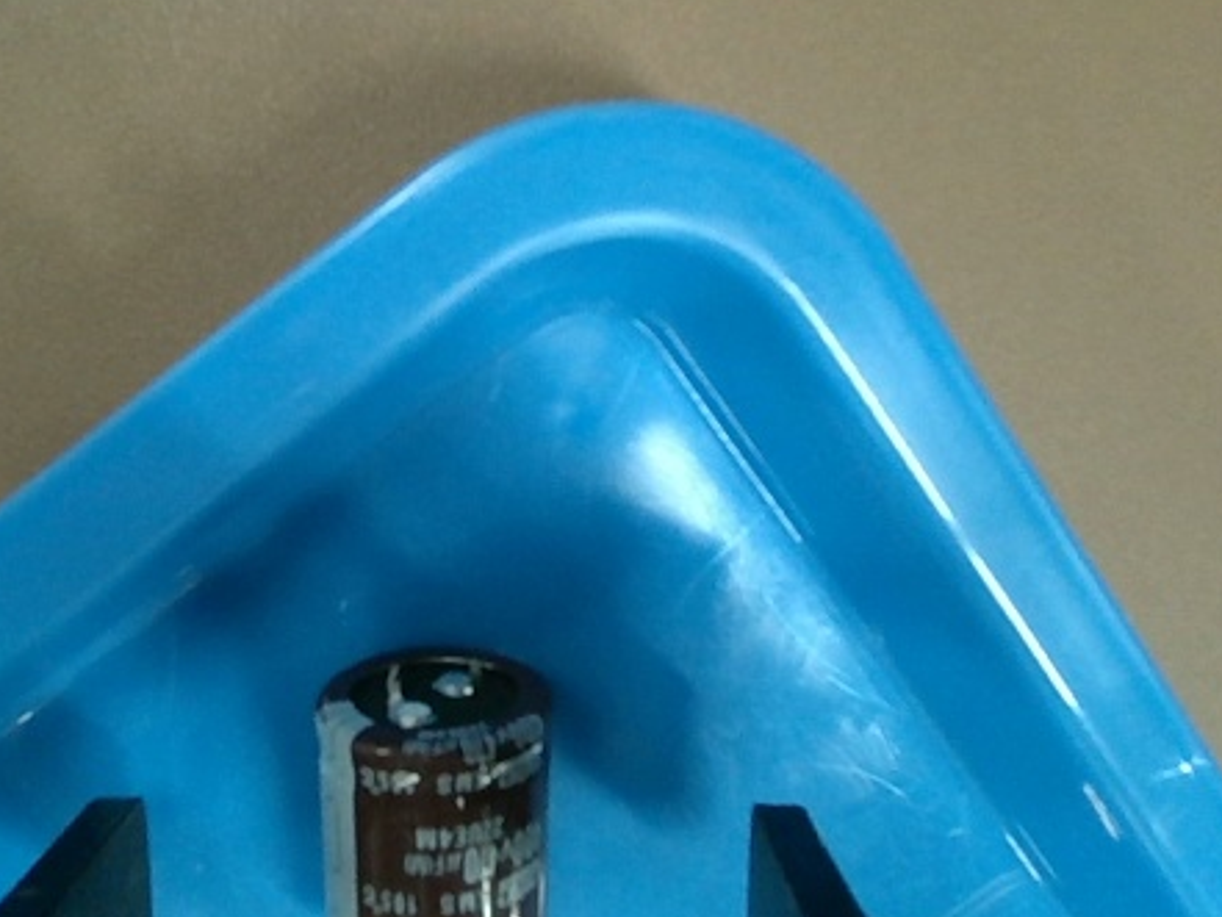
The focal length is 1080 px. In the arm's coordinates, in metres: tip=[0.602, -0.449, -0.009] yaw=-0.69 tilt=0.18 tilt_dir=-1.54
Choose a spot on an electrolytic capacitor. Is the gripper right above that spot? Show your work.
Electrolytic capacitor: at (430, 849)
Spot straight below the gripper: (448, 867)
Gap right in the picture ≈ -0.003 m
Gap up in the picture ≈ 0.024 m
Picture right, in the arm's axes = (cos(yaw), sin(yaw)) = (cos(-0.69), sin(-0.69)) = (0.771, -0.637)
Picture up, in the arm's axes = (-sin(yaw), cos(yaw)) = (0.637, 0.771)
Move = gap right · picture right + gap up · picture up = -0.003 · (0.771, -0.637) + 0.024 · (0.637, 0.771) = (0.013, 0.020) m
Target = tip + move = (0.602, -0.449) + (0.013, 0.020) = (0.615, -0.429) m
Distance to move = √(0.013² + 0.020²) = 0.024 m
Lined up (within 0.02 m)? 0.024 ≥ 0.02, so no
